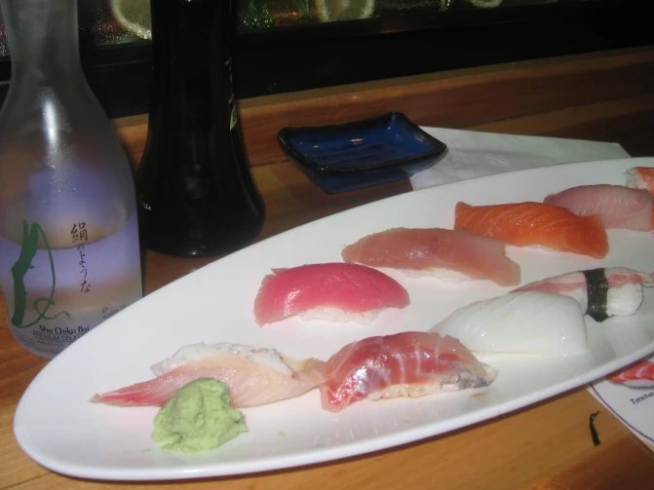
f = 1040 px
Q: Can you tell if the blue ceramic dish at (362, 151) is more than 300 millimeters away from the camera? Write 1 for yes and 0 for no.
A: 1
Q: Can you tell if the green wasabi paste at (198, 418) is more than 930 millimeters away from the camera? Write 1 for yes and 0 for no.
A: 0
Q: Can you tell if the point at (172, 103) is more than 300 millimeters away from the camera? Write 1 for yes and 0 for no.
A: 1
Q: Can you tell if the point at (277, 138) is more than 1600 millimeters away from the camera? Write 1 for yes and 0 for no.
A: 0
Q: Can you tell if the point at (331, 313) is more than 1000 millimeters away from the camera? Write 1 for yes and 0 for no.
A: 0
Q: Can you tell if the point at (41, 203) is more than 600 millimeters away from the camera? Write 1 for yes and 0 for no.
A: 0
